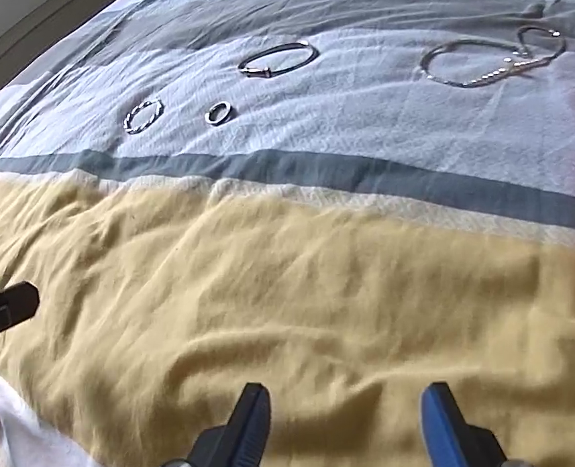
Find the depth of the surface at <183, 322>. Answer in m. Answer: approx. 0.187 m
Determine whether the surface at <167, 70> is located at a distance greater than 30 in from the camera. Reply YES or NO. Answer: NO
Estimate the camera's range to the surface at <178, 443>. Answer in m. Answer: approx. 0.152 m
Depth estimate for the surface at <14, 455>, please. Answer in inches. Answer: approx. 6.4 in
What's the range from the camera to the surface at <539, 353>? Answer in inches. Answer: approx. 5.3 in
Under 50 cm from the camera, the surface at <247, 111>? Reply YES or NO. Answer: YES
